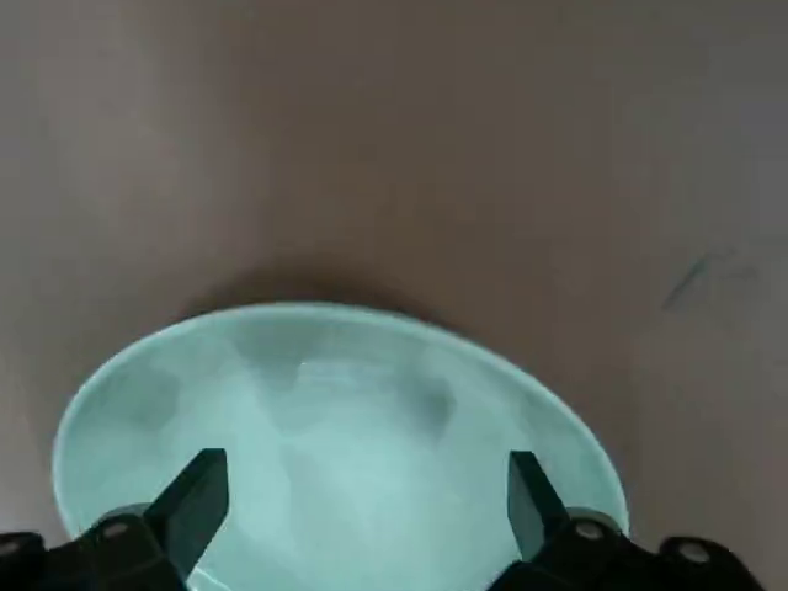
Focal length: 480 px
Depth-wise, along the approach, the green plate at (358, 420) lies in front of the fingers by 0.7 in.
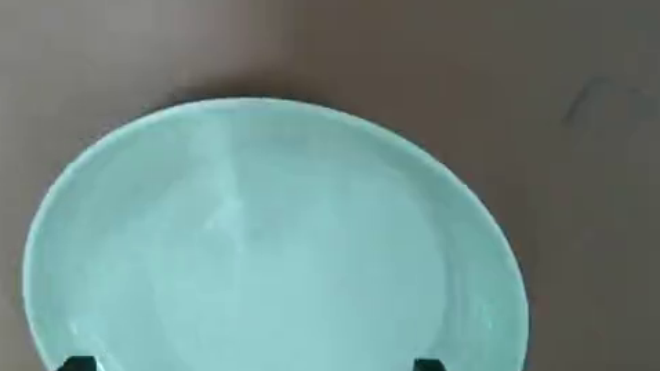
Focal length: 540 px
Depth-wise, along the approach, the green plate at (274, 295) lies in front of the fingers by 2.7 in.
